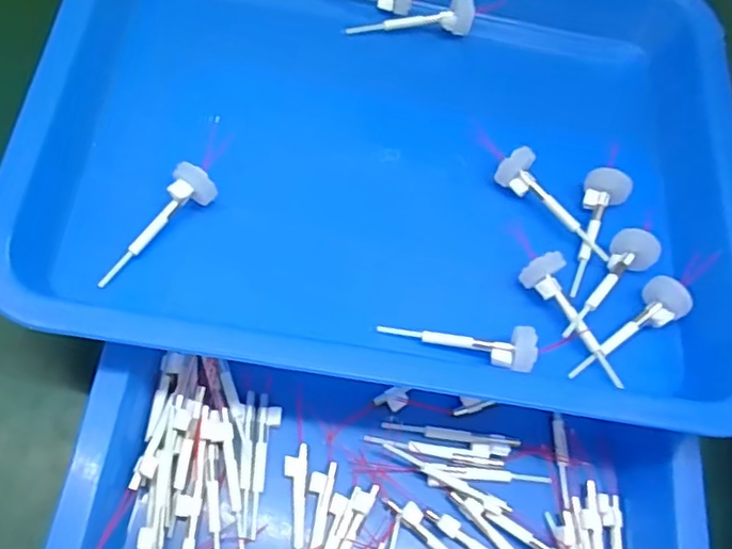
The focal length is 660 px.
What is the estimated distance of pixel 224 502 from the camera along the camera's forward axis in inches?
10.77

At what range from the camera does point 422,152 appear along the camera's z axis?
345mm

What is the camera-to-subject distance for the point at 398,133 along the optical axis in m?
0.35

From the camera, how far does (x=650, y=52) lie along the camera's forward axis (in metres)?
0.38

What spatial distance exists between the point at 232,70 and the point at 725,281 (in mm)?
254

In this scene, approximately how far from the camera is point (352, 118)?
34.9 cm

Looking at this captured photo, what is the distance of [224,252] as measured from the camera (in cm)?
30.7

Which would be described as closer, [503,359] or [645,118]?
[503,359]

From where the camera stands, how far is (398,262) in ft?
1.06

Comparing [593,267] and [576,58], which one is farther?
[576,58]

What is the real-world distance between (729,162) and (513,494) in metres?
0.19

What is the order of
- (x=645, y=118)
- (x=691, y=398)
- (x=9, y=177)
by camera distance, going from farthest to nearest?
(x=645, y=118)
(x=691, y=398)
(x=9, y=177)

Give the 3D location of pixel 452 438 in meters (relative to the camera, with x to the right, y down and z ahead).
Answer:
(0.040, 0.076, 0.306)

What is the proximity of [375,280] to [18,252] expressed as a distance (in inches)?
6.25

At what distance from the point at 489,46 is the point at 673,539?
0.26 meters

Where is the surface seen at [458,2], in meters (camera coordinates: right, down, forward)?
(0.049, -0.147, 0.378)

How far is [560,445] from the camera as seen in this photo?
12.43 inches

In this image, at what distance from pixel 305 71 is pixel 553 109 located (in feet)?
0.43

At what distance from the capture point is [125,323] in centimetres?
27.4

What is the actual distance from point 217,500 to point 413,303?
129 mm

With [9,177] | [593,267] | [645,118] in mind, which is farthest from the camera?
[645,118]

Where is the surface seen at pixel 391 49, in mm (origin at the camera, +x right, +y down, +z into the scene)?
(13, -121, 372)

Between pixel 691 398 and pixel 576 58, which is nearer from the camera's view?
pixel 691 398
